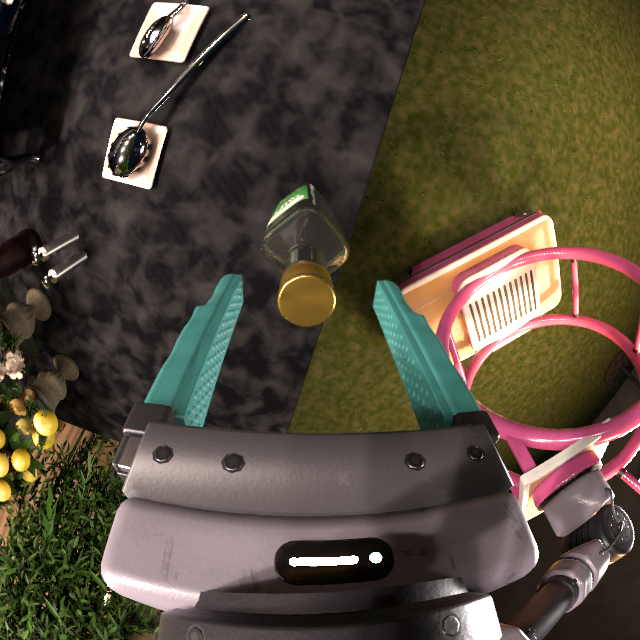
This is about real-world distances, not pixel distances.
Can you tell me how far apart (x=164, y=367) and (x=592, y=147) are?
6.319ft

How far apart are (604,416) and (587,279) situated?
200.6 centimetres

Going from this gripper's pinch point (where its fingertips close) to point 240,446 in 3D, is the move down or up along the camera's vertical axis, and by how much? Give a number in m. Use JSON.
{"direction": "down", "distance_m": 0.042}

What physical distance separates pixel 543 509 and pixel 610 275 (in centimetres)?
180.7

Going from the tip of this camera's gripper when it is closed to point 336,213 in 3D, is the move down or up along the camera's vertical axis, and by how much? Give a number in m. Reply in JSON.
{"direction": "up", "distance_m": 0.136}

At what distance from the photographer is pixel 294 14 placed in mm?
262

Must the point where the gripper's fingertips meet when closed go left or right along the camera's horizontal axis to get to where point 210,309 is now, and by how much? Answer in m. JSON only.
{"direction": "left", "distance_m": 0.041}

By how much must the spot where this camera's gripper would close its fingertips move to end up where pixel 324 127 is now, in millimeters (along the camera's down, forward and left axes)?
(-243, 188, -12)

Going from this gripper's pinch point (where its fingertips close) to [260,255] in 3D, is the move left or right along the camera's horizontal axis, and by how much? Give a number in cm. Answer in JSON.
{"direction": "left", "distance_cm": 8.4}

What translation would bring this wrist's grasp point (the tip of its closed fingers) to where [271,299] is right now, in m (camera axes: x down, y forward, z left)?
(-0.017, 0.317, 0.072)

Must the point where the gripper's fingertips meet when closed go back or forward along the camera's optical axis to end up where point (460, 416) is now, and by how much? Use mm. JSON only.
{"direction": "back", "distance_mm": 88}

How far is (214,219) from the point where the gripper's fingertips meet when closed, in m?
0.315

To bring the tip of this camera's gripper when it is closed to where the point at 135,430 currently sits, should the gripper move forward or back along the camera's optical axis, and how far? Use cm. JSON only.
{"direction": "back", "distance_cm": 10.3}

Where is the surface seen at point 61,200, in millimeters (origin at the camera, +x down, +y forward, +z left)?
(-204, 361, 442)

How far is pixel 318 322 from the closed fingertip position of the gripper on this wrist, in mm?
19

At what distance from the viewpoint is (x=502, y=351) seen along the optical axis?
156.6 centimetres

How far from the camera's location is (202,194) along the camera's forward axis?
0.391m

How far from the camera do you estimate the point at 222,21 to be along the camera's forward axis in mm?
258

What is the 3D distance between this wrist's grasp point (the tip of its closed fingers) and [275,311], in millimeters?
335

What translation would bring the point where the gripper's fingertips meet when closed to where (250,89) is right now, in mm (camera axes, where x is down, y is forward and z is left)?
(-292, 153, 87)
